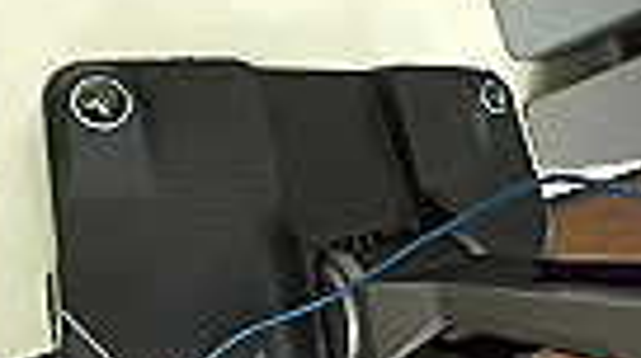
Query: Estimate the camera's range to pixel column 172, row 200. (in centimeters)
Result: The camera is 43.8 cm from pixel column 172, row 200.
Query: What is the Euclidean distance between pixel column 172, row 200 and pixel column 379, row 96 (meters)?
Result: Around 0.326 m, point to point.
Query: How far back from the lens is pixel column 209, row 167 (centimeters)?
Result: Somewhere near 45.9 cm.
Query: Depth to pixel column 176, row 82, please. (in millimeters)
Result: Estimated at 469 mm.
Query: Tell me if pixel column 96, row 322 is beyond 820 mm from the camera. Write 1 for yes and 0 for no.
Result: 0
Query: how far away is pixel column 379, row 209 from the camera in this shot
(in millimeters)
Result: I'd estimate 557 mm.
